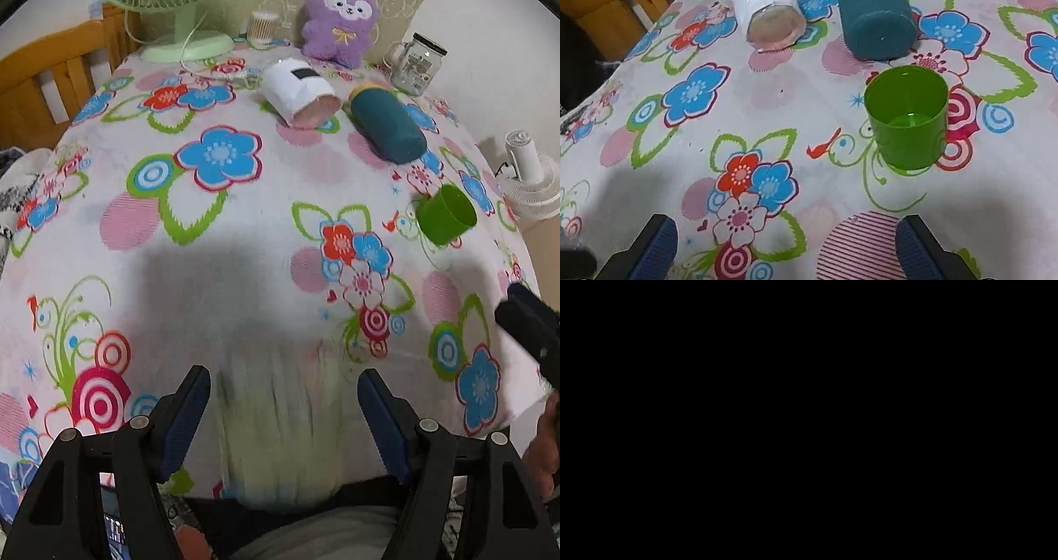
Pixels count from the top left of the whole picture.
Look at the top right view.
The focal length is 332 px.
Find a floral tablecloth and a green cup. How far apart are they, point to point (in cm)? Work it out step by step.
Floral tablecloth: at (1057, 140), depth ≈ 16.9 cm
Green cup: at (905, 116), depth ≈ 22.1 cm
Gap in the image plane ≈ 10.2 cm
Depth gap = 22.1 - 16.9 = 5.2 cm
Straight-line distance = √(gap in the image plane² + depth gap²) = √(10.2² + 5.2²) = 11.4 cm
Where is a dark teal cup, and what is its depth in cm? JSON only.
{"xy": [873, 11], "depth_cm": 24.4}
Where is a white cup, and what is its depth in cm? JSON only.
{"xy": [769, 9], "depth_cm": 29.8}
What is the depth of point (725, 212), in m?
0.23
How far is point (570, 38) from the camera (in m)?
0.85
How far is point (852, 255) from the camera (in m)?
0.18
